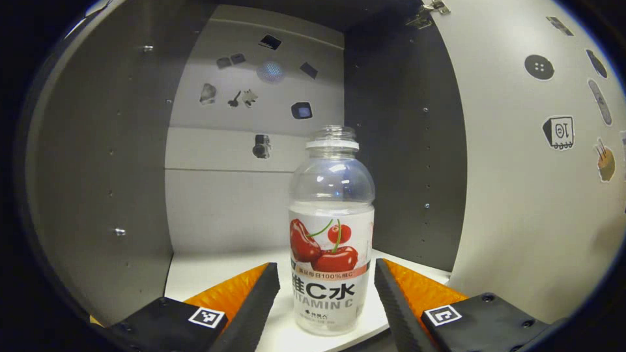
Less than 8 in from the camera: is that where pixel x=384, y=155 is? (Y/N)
N
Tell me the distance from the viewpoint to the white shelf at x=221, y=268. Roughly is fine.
~11 in
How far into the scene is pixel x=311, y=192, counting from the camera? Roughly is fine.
~5 in
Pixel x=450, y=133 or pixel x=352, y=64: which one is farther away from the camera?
pixel x=352, y=64
